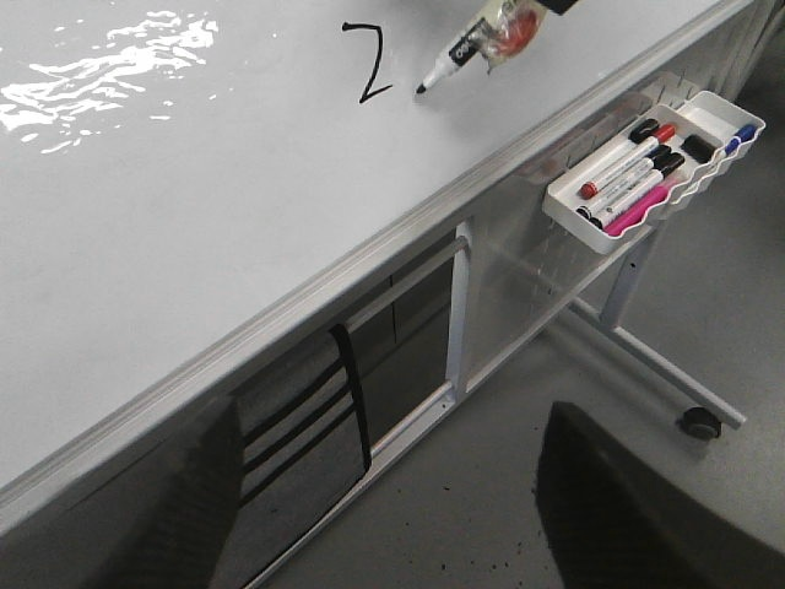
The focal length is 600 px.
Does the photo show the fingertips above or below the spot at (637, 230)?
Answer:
below
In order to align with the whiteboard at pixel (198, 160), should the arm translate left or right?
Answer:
left
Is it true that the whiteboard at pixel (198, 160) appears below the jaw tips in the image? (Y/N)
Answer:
N
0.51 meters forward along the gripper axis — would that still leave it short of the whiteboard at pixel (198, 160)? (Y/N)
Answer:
N
